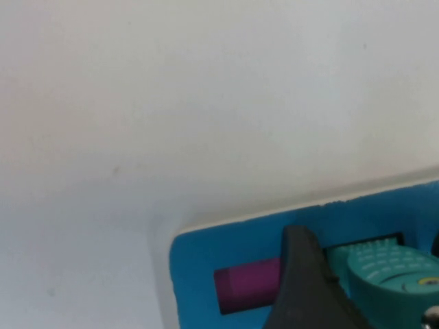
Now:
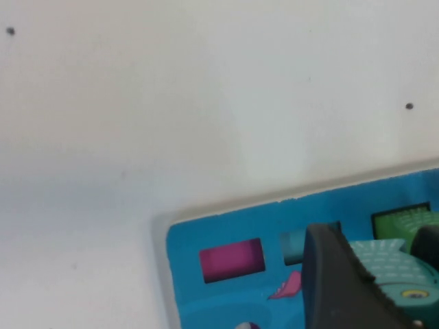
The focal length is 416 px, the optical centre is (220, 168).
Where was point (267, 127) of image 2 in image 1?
[306, 106]
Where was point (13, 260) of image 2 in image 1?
out of view
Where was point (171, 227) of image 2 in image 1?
[176, 238]
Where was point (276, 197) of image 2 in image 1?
[317, 199]
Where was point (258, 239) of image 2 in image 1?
hidden
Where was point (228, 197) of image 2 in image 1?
[252, 199]
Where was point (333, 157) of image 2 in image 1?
[393, 146]
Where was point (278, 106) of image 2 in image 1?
[322, 77]
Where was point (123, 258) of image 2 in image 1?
[112, 278]
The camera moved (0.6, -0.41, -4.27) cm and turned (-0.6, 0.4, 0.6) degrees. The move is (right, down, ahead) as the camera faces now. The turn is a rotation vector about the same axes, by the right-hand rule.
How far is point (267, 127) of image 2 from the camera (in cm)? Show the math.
Same point in image 1: (306, 106)
Lens distortion: small
Without the rotation = (306, 106) rotated by (0.6, -0.4, -0.6) degrees = (302, 101)
Parallax in x = 302 - 267 = 35 px
Pixels from centre = 302 - 220 = 82 px
Depth = (focal length × move right - pixels from centre × move ahead) / parallax = (416 × 0.6 - 82 × (-4.27)) / 35 = (249.6 - (-350.14)) / 35 = 599.74 / 35 = 17.1 cm
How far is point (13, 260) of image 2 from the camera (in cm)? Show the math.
Same point in image 1: out of view, so can't triangulate
Depth ≈ 17.0 cm
